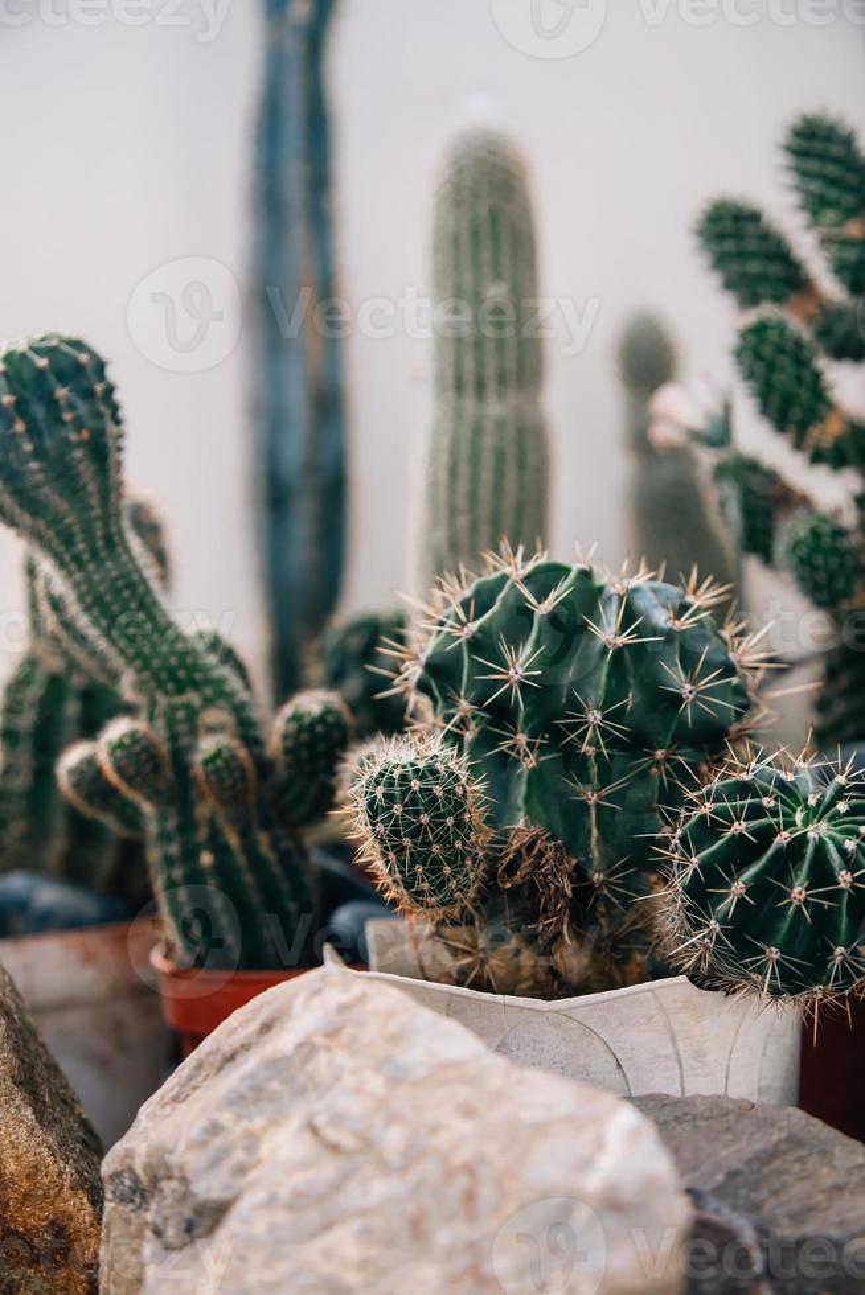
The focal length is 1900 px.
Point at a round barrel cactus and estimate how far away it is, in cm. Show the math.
Location: (553, 759)
Endpoints: (470, 961), (640, 572)
Size in pixels = sqrt((640 - 470)^2 + (961 - 572)^2) = 425 px
Real size: about 12.3 cm
Distance from the camera = focal length * real size / size in pixels = 1900 * 12.3 / 425 = 55.0 cm
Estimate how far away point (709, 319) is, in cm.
91.4
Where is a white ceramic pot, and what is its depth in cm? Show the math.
Location: (620, 1032)
Endpoints: (363, 973), (795, 1068)
Size in pixels = sqrt((795 - 363)^2 + (1068 - 973)^2) = 442 px
Real size: about 12.5 cm
Distance from the camera = focal length * real size / size in pixels = 1900 * 12.5 / 442 = 53.7 cm
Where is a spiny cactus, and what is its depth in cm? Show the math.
Location: (484, 364)
Endpoints: (476, 562), (484, 130)
Size in pixels = sqrt((484 - 476)^2 + (562 - 130)^2) = 432 px
Real size: about 17.2 cm
Distance from the camera = focal length * real size / size in pixels = 1900 * 17.2 / 432 = 75.6 cm
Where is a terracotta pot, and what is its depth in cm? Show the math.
Location: (208, 995)
Endpoints: (163, 1004), (310, 969)
Size in pixels = sqrt((310 - 163)^2 + (1004 - 969)^2) = 151 px
Real size: about 5.0 cm
Distance from the camera = focal length * real size / size in pixels = 1900 * 5.0 / 151 = 62.9 cm
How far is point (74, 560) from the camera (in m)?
0.612
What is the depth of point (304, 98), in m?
0.881
